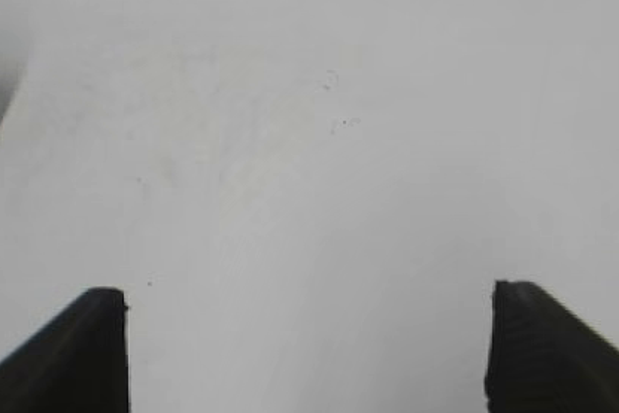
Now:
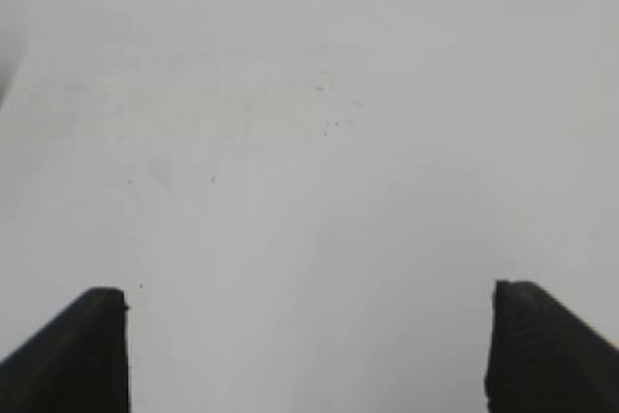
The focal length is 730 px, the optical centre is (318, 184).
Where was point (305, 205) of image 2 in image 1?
[311, 203]
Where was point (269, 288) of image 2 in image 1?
[276, 286]
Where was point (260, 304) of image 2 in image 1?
[267, 303]
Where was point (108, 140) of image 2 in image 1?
[116, 139]
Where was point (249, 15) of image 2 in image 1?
[257, 14]
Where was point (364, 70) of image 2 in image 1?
[371, 69]
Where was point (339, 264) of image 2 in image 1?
[346, 263]
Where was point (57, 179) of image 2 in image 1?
[66, 178]
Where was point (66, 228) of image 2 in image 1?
[75, 227]
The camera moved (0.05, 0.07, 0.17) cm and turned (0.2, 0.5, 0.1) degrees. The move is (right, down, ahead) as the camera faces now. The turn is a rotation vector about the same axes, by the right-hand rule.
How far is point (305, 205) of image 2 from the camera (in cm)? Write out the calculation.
Same point in image 1: (311, 203)
Lens distortion: small
With the camera's turn undone = (311, 203) rotated by (-0.2, -0.5, -0.1) degrees = (305, 206)
Shift in y = 206 - 205 = 1 px, too small to triangulate
Depth ~ 42.3 cm
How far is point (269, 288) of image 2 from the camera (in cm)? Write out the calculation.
Same point in image 1: (276, 286)
Lens distortion: small
With the camera's turn undone = (276, 286) rotated by (-0.2, -0.5, -0.1) degrees = (270, 289)
Shift in x = 270 - 269 = 1 px, too small to triangulate
Depth ~ 39.0 cm
